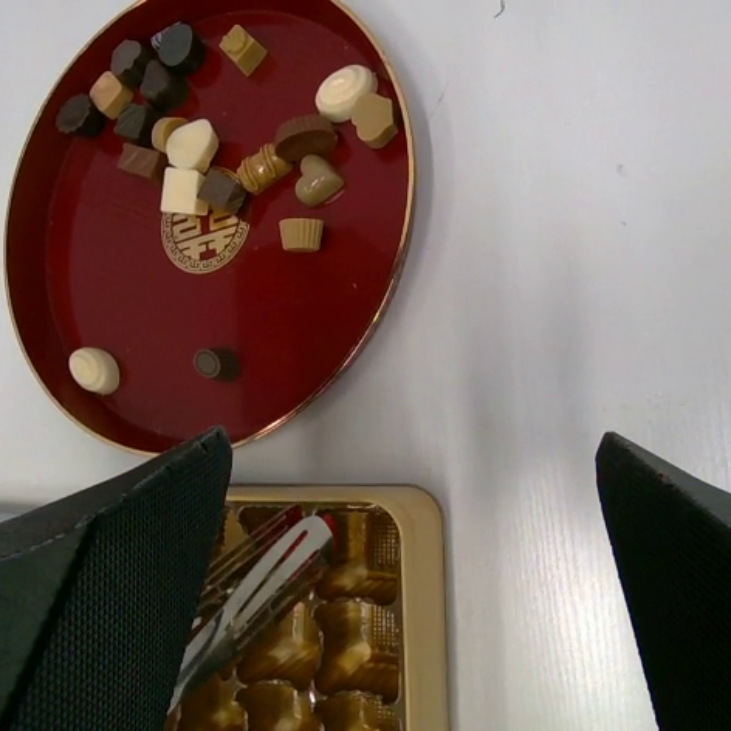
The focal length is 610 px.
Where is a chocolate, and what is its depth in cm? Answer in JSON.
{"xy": [81, 116], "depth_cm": 41.1}
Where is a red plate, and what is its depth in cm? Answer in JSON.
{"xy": [95, 277], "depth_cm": 41.6}
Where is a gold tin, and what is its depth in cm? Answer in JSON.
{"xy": [349, 669], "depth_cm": 29.8}
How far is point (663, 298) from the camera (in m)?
0.29
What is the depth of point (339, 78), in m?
0.35
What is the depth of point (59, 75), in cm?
45.2
